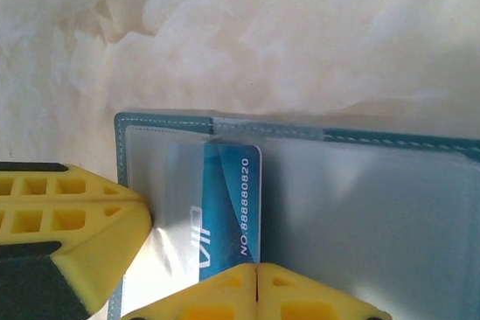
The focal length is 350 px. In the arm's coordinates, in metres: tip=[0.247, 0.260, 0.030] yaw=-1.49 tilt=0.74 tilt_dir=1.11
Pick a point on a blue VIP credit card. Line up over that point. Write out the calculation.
Blue VIP credit card: at (231, 201)
Where the gripper would land: (288, 261)
Gap right in the image ≈ -0.013 m
Gap up in the image ≈ 0.019 m
Image right, in the arm's axes = (cos(yaw), sin(yaw)) = (cos(-1.49), sin(-1.49)) = (0.081, -0.997)
Image up, in the arm's axes = (-sin(yaw), cos(yaw)) = (0.997, 0.081)
Move = gap right · image right + gap up · image up = -0.013 · (0.081, -0.997) + 0.019 · (0.997, 0.081) = (0.018, 0.014) m
New position = tip + move = (0.247, 0.260) + (0.018, 0.014) = (0.265, 0.274) m
Distance to move = √(0.018² + 0.014²) = 0.023 m
Lined up before moving (within 0.02 m)? 0.023 ≥ 0.02, so no
